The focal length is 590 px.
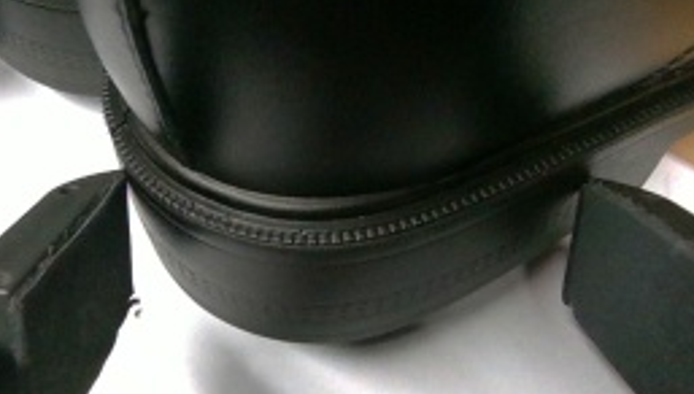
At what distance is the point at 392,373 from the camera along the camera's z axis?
0.388ft

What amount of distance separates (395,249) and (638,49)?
0.040m

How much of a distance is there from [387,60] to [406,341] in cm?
6.9

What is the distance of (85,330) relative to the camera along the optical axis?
0.075 m

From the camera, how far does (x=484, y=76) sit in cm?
6.7

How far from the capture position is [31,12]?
0.419 feet

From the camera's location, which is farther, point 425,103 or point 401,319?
point 401,319

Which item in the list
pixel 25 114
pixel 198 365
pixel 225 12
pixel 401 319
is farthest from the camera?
pixel 25 114

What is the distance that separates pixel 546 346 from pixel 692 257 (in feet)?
0.172

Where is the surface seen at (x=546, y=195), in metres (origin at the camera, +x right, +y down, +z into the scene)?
(0.028, 0.000, 0.086)

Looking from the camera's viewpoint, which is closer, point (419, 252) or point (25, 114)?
point (419, 252)

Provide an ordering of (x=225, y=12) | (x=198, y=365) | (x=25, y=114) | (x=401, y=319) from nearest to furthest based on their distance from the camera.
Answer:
(x=225, y=12) < (x=401, y=319) < (x=198, y=365) < (x=25, y=114)

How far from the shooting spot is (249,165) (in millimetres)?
72

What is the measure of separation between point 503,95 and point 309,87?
0.076ft

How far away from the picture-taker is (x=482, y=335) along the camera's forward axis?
0.399 feet

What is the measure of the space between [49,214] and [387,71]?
4.8 centimetres

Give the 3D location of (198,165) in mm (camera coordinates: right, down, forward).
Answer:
(-20, -4, 76)

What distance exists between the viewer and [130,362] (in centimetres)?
12.0

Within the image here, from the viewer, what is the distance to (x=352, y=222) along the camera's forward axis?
76 millimetres

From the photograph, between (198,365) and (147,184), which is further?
(198,365)

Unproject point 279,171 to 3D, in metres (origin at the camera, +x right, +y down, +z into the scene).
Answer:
(-0.008, -0.003, 0.072)

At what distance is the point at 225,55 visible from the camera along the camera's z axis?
0.227 ft

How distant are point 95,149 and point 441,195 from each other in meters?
0.103
